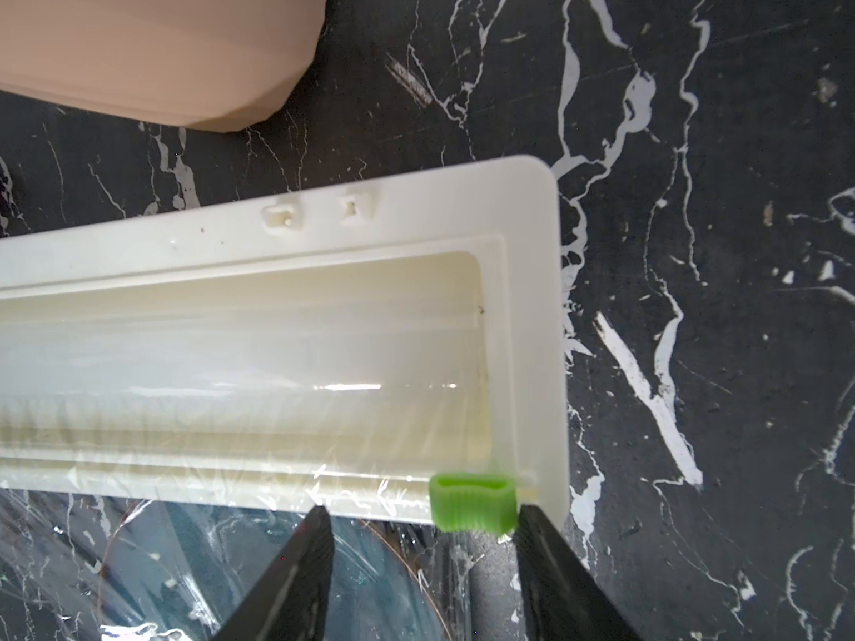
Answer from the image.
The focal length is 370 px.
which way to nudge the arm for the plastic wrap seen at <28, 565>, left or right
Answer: Left
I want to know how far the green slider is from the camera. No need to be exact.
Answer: Approximately 4 inches
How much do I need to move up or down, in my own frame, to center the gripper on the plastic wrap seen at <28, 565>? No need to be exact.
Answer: Down 7 inches
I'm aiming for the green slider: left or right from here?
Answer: Right
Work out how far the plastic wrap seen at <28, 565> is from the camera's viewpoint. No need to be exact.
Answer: Approximately 11 inches
